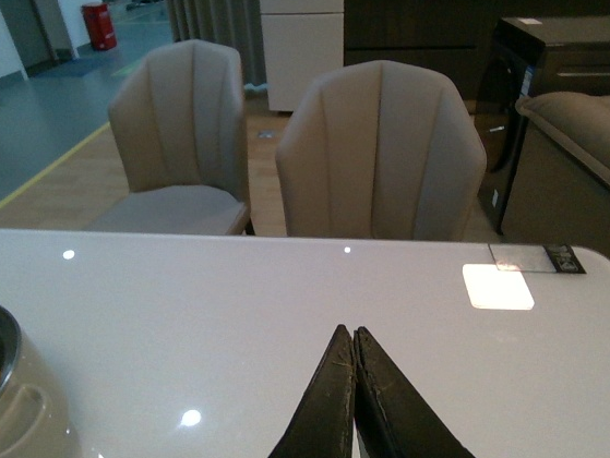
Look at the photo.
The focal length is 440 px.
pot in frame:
Yep.
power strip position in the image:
Can't see any power strip.
